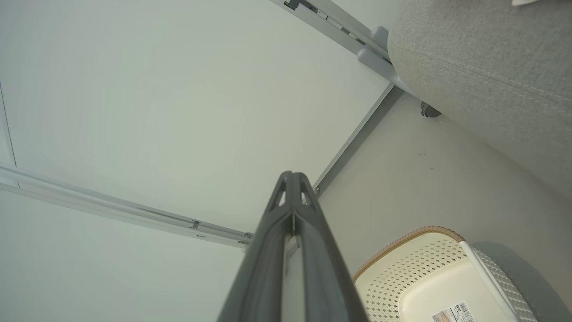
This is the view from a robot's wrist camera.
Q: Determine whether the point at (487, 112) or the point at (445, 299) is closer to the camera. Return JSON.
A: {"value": "point at (487, 112)"}
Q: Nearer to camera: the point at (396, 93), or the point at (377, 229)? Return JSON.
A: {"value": "point at (377, 229)"}
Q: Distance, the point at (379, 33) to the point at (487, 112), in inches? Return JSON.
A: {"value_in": 21.3}
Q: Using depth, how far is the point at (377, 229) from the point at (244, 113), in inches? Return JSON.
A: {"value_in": 22.9}
